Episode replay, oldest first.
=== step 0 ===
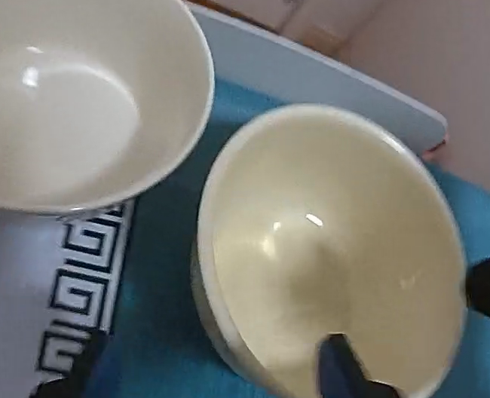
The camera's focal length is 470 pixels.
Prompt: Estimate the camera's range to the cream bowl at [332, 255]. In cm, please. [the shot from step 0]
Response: 20.1 centimetres from the camera.

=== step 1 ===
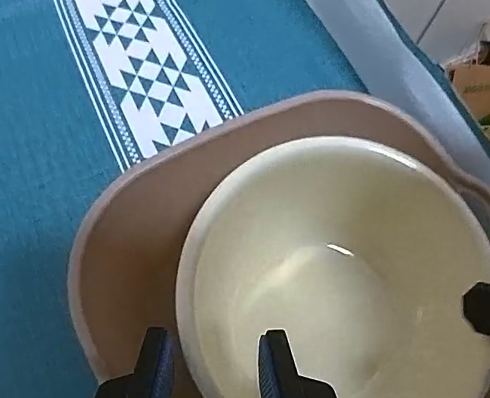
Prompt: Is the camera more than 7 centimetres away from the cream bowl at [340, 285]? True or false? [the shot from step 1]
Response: True.

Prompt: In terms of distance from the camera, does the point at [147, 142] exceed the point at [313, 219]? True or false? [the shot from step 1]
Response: True.

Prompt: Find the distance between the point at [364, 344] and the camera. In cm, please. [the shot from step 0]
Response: 18.1 centimetres.

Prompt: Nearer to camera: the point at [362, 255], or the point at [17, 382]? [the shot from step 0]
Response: Should be the point at [17, 382].

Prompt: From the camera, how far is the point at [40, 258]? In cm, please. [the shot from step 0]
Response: It's roughly 16.5 centimetres from the lens.

